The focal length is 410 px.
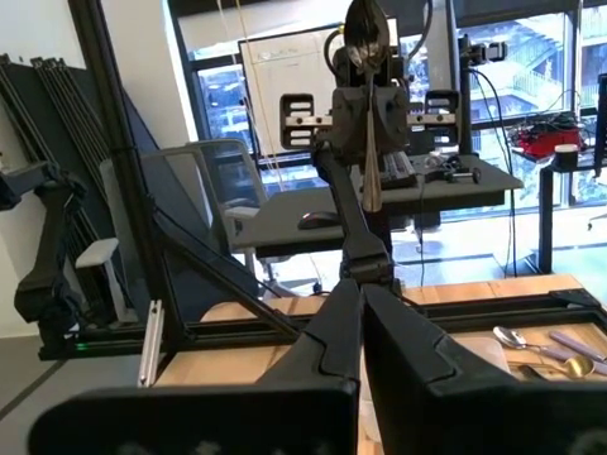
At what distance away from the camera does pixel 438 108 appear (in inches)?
16.60

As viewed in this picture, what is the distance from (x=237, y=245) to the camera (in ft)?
3.816

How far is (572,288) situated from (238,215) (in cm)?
154.2

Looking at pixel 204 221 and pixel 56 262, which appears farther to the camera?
pixel 204 221

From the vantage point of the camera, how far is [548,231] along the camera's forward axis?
234.3 cm

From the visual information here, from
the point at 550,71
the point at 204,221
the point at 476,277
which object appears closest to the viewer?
the point at 204,221

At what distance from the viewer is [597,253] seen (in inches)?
103.90

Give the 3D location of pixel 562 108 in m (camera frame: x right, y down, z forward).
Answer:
(2.107, -0.974, 3.194)

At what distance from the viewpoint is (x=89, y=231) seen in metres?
2.778

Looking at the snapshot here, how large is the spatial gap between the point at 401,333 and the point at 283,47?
10.952 ft

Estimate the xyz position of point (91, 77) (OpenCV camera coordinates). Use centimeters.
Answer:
(-31.6, -22.5, 63.0)

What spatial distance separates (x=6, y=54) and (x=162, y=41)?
1.023 meters

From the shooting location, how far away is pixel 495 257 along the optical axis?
2791mm

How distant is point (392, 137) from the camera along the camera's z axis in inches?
15.77

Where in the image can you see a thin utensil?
(372, 180)

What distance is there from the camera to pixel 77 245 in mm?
2765

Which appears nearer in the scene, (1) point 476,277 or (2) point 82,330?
(2) point 82,330

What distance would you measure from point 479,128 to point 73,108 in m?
2.937
